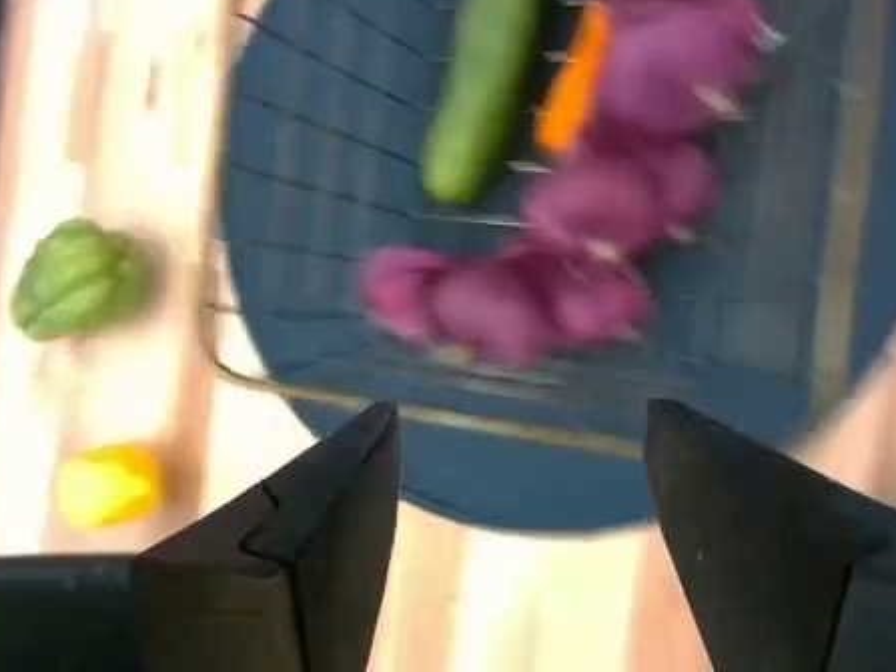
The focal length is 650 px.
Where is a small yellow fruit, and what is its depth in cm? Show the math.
Pixel: (109, 488)
Edge pixels: (57, 495), (162, 475)
Size in pixels = √((162 − 57)² + (495 − 475)²) = 107 px
Real size ≈ 6.2 cm
Distance = focal length × real size ÷ size in pixels = 650 × 6.2 ÷ 107 = 37.7 cm
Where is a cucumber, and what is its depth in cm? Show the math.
Pixel: (480, 113)
Edge pixels: (449, 65), (523, 83)
Size in pixels = √((523 − 449)² + (83 − 65)²) = 76 px
Real size ≈ 3.6 cm
Distance = focal length × real size ÷ size in pixels = 650 × 3.6 ÷ 76 = 30.8 cm
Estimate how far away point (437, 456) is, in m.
0.351
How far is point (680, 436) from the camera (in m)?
0.091
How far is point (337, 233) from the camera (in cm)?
37.3
